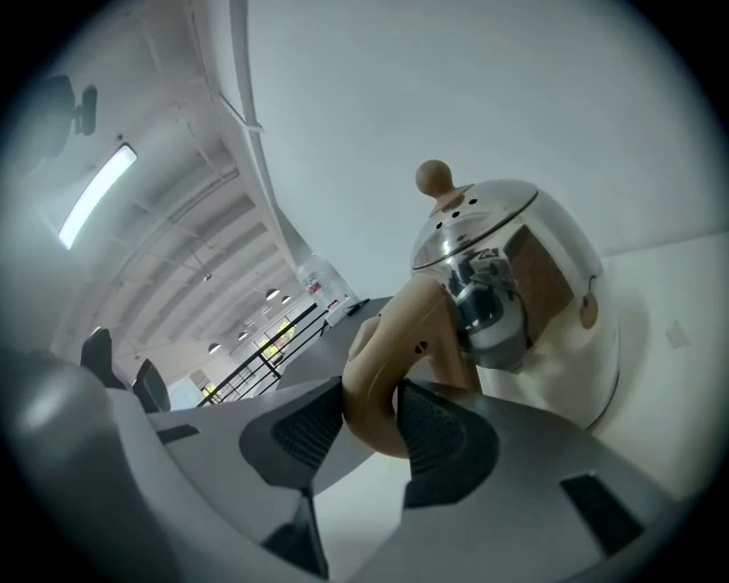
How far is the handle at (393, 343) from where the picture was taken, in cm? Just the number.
9.5

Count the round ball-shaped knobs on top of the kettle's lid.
There is one ball-shaped knob on the lid.

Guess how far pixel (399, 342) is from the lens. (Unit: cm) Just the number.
9.6

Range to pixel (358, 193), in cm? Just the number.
53.7

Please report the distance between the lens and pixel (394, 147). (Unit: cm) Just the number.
31.7

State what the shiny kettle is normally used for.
It is normally used for heating and pouring water.

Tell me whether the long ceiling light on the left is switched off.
No, the ceiling light is glowing brightly.

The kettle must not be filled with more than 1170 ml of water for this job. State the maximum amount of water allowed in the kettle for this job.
The maximum amount of water allowed is 1170 ml.

